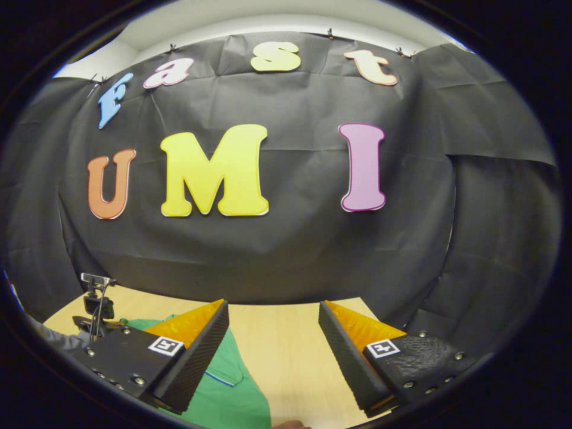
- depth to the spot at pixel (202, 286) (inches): 22.1
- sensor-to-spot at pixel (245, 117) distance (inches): 21.3
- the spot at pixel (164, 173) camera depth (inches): 20.8
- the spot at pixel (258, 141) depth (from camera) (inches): 21.3
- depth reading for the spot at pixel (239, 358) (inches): 12.8
